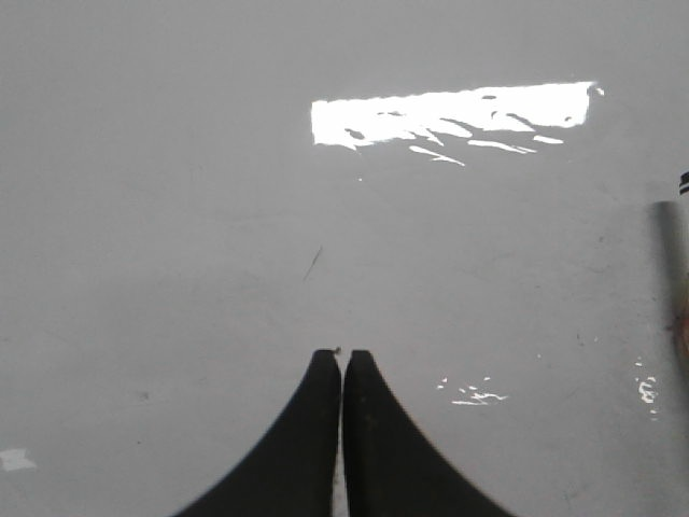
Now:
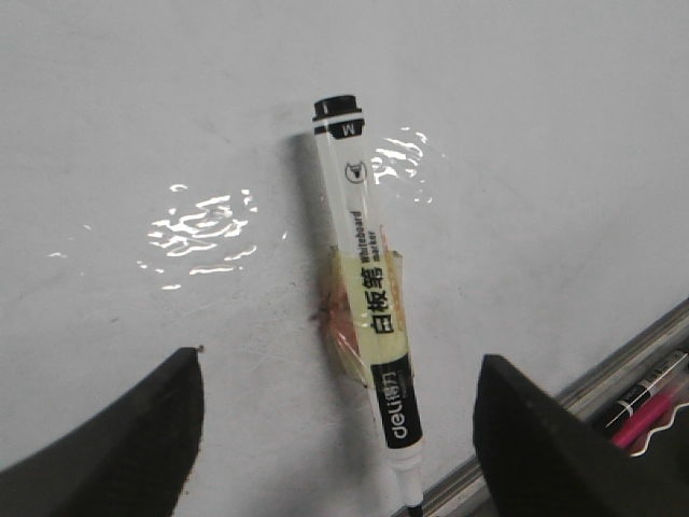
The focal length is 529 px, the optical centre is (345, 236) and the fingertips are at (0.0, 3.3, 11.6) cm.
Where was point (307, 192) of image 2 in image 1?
[668, 241]
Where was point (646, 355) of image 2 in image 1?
out of view
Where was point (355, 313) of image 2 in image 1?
out of view
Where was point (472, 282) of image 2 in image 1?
out of view
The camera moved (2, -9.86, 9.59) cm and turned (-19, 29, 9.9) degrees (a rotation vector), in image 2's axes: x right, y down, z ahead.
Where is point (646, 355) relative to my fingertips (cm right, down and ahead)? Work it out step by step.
In image 1: out of view, so can't triangulate
Depth: about 28.9 cm
Right of the camera: about 16.3 cm
Down from the camera: about 6.4 cm
Offset = (right, down, depth) - fingertips = (16.3, 6.4, 28.9) - (0.0, 3.3, 11.6) = (16.3, 3.1, 17.3) cm
Would the fingertips close on that exact spot? no
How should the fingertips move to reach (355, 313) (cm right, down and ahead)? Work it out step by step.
In image 1: out of view, so can't triangulate
Depth: about 16.3 cm
Right of the camera = (x - centre x) * depth / focal length = (355 - 345) * 16.3 / 529 = 0.3 cm
Down from the camera = (y - centre y) * depth / focal length = (313 - 236) * 16.3 / 529 = 2.4 cm
Offset = (right, down, depth) - fingertips = (0.3, 2.4, 16.3) - (0.0, 3.3, 11.6) = (0.3, -0.9, 4.7) cm
Would the fingertips close on that exact spot? no
